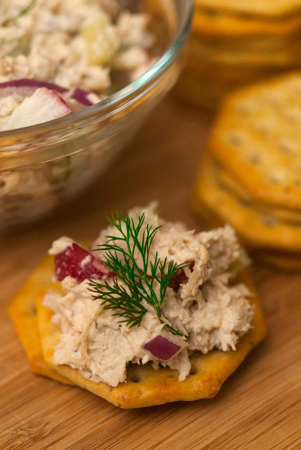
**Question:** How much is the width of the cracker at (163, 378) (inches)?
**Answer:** 2.0 in

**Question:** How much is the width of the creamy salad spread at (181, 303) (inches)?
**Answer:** 2.1 in

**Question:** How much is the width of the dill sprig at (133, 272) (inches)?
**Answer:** 1.0 in

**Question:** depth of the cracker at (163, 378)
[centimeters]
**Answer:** 20.5 cm

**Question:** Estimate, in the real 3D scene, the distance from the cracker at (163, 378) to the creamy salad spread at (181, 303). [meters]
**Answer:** 0.020 m

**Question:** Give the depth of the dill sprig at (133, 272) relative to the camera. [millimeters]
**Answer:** 204 mm

